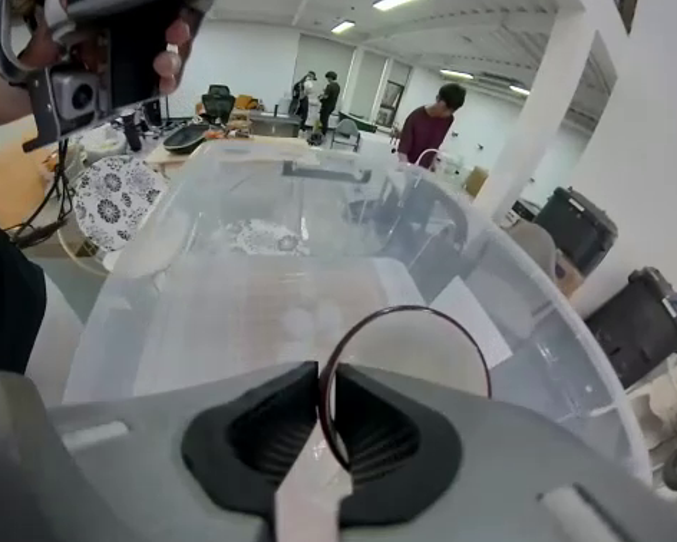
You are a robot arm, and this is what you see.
The camera is separated from the spot at pixel 415,78 by 4.45 m.
Of the two, the spot at pixel 330,320 and the spot at pixel 512,162, the farther is the spot at pixel 512,162.
The camera is separated from the spot at pixel 247,344 by 0.36 m.
The actual distance between the spot at pixel 330,320 and the spot at pixel 261,68 is close to 6.29 m.
Of the spot at pixel 261,68 and the spot at pixel 159,177, the camera is farther from the spot at pixel 261,68.
